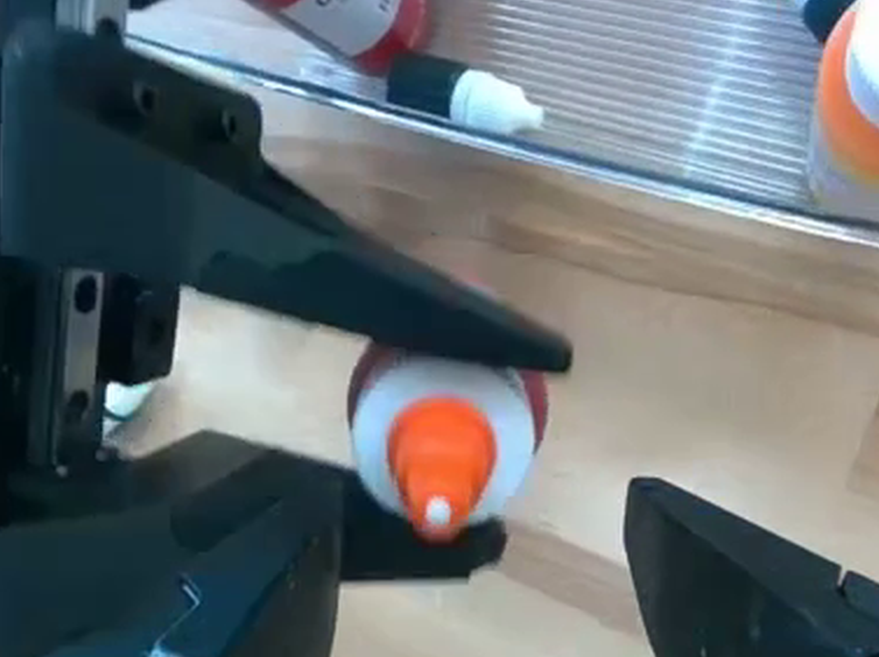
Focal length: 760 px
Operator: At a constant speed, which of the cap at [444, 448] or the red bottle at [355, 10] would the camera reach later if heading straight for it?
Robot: The red bottle.
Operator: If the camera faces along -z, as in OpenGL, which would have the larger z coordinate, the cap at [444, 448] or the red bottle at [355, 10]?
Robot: The cap.
